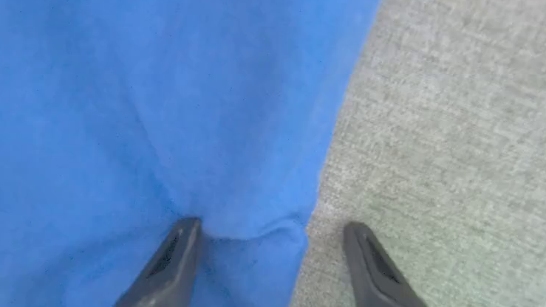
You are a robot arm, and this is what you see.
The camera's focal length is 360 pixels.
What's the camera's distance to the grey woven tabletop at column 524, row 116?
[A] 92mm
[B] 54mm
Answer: A
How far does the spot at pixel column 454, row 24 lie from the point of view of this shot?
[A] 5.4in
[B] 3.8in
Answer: B
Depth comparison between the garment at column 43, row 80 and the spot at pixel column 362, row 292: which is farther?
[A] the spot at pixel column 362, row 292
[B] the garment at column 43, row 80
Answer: B
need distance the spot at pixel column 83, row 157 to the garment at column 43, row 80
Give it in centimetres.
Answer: 2.5cm.
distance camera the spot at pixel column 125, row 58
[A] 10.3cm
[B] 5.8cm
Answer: A
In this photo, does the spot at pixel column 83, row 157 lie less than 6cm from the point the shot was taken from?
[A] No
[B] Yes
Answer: A
